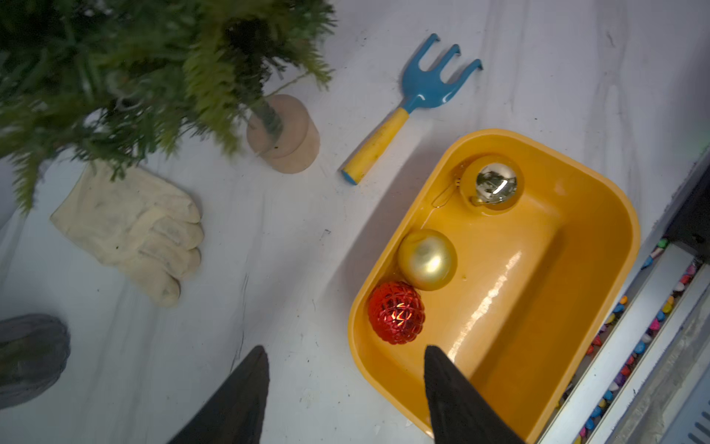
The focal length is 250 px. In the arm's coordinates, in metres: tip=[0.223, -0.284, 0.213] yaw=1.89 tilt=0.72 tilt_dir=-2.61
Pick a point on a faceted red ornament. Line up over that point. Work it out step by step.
Faceted red ornament: at (395, 312)
Spot straight below the gripper: (378, 313)
Offset right in the image ≈ 0.016 m
Offset up in the image ≈ 0.002 m
Image right, in the arm's axes = (cos(yaw), sin(yaw)) = (cos(1.89), sin(1.89)) = (-0.314, 0.949)
Image up, in the arm's axes = (-sin(yaw), cos(yaw)) = (-0.949, -0.314)
Move = offset right × image right + offset up × image up = 0.016 × (-0.314, 0.949) + 0.002 × (-0.949, -0.314) = (-0.007, 0.015) m
Target = tip + move = (0.223, -0.284) + (-0.007, 0.015) = (0.216, -0.269) m
Length of the move = √((-0.007)² + 0.015²) = 0.017 m
Lined up already (within 0.02 m)? 0.017 < 0.02, so yes
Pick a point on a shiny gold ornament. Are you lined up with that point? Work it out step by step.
Shiny gold ornament: at (427, 261)
Spot straight below the gripper: (378, 313)
Offset right in the image ≈ 0.048 m
Offset up in the image ≈ 0.044 m
Image right, in the arm's axes = (cos(yaw), sin(yaw)) = (cos(1.89), sin(1.89)) = (-0.314, 0.949)
Image up, in the arm's axes = (-sin(yaw), cos(yaw)) = (-0.949, -0.314)
Move = offset right × image right + offset up × image up = 0.048 × (-0.314, 0.949) + 0.044 × (-0.949, -0.314) = (-0.057, 0.032) m
Target = tip + move = (0.223, -0.284) + (-0.057, 0.032) = (0.166, -0.252) m
Length of the move = √((-0.057)² + 0.032²) = 0.065 m
Lined up (within 0.02 m)? 0.065 ≥ 0.02, so no
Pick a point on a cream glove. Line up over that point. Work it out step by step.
Cream glove: at (131, 219)
Spot straight below the gripper: (378, 313)
Offset right in the image ≈ -0.346 m
Offset up in the image ≈ 0.109 m
Image right, in the arm's axes = (cos(yaw), sin(yaw)) = (cos(1.89), sin(1.89)) = (-0.314, 0.949)
Image up, in the arm's axes = (-sin(yaw), cos(yaw)) = (-0.949, -0.314)
Move = offset right × image right + offset up × image up = -0.346 × (-0.314, 0.949) + 0.109 × (-0.949, -0.314) = (0.005, -0.363) m
Target = tip + move = (0.223, -0.284) + (0.005, -0.363) = (0.228, -0.647) m
Length of the move = √(0.005² + (-0.363)²) = 0.363 m
Lined up already (within 0.02 m)? 0.363 ≥ 0.02, so no
